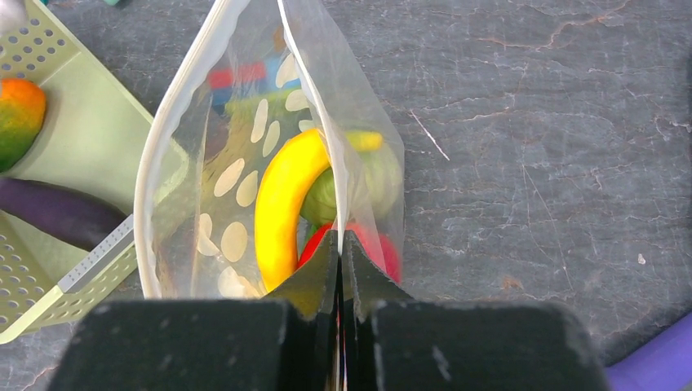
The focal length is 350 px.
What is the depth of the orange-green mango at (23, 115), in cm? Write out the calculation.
True span ≈ 8.4 cm
Edges: (23, 79), (23, 155)
Span in pixels = 155 − 79 = 76 px
Depth = focal length × true span / span in pixels = 350 × 8.4 / 76 = 38.7 cm
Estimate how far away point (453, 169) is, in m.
0.362
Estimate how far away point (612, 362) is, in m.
0.310
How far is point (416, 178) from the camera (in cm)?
36.3
